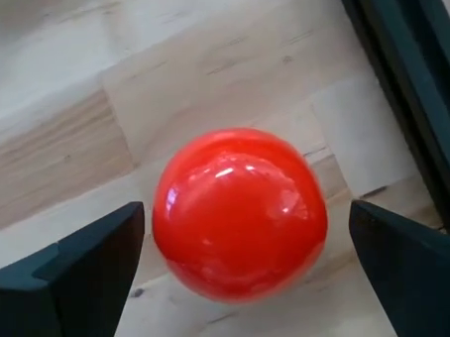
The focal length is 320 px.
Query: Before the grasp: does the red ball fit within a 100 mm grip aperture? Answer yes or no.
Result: Yes
